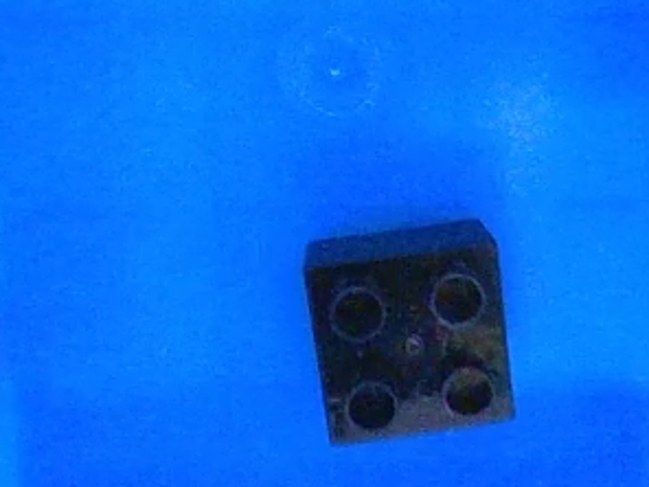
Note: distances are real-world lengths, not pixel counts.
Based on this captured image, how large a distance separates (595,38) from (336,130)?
0.049m

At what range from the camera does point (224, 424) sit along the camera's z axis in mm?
167

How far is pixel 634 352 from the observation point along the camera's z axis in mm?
161

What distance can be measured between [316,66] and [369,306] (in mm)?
44

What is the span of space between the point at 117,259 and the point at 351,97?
2.05 inches

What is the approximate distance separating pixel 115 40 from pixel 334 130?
0.041m

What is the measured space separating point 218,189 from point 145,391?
4.1 centimetres

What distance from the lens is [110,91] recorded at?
0.512 ft

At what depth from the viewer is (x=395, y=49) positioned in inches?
6.01

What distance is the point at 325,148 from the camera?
0.513 ft

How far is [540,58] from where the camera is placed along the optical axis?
0.152 metres

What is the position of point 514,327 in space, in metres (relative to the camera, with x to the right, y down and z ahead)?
(0.036, 0.016, 0.162)

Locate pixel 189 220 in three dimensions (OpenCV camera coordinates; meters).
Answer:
(-0.024, -0.004, 0.160)

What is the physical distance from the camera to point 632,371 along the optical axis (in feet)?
0.532

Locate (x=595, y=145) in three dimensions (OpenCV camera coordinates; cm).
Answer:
(5.0, -1.8, 15.4)

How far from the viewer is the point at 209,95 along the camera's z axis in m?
0.155

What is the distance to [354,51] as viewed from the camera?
0.502ft

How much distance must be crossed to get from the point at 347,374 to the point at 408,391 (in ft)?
0.035
